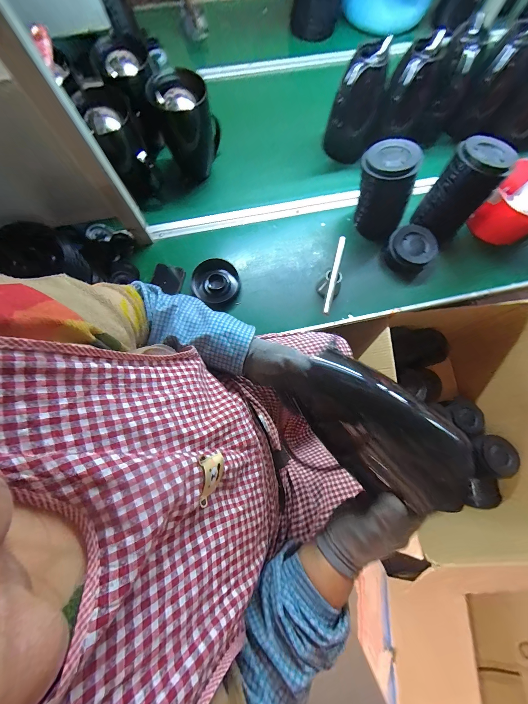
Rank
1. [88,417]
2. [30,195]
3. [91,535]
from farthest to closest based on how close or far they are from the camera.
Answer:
1. [30,195]
2. [88,417]
3. [91,535]

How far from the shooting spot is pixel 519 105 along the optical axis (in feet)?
2.208

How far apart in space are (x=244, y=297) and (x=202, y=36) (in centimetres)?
96.4

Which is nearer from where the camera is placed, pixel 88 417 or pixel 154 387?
pixel 88 417

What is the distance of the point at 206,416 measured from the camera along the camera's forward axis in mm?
290

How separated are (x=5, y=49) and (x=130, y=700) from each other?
0.605 m

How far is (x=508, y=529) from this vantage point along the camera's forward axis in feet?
2.315

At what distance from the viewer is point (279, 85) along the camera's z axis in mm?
667

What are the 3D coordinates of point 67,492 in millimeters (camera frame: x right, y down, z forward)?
(-130, 93, 161)

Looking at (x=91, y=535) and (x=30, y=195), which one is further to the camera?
(x=30, y=195)

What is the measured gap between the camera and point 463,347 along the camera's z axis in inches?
33.44

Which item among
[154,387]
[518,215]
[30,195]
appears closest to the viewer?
[154,387]

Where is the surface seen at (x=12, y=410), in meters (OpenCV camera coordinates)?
(-0.171, 0.039, 0.166)

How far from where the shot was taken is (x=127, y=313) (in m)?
0.318

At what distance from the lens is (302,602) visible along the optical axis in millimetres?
277

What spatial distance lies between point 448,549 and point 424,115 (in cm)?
129.4

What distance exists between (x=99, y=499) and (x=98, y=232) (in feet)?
2.194

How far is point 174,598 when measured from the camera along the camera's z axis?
0.618 feet

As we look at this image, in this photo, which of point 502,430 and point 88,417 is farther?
point 502,430

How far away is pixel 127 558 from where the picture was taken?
161 millimetres

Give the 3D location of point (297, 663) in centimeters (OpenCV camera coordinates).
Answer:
(3.5, 32.6, 25.4)

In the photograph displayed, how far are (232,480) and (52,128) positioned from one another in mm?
581

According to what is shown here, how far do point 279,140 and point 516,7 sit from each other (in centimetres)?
109.0
